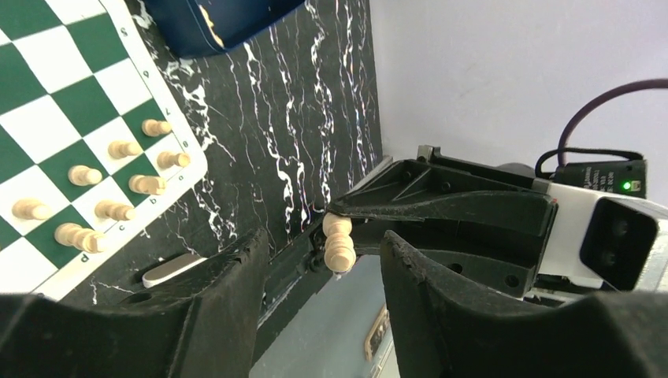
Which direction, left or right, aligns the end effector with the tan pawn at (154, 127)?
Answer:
From the hand's current position, the tan pawn at (154, 127) is to the left.
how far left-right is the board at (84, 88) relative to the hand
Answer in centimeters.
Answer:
The lateral move that lines the hand up with the board at (84, 88) is 19.1 centimeters left.
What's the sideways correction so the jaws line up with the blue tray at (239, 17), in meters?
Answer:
Relative to the jaws, the side-to-side position of the blue tray at (239, 17) is 0.101 meters left.
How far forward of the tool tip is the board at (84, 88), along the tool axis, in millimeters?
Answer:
Ignoring sideways offset, the board at (84, 88) is ahead of the fingertips along the gripper's axis by 152 millimeters.
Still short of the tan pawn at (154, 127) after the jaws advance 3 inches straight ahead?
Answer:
yes
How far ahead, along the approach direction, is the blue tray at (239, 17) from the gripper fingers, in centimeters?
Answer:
The forward offset of the blue tray at (239, 17) from the gripper's fingertips along the gripper's axis is 33.1 centimeters.
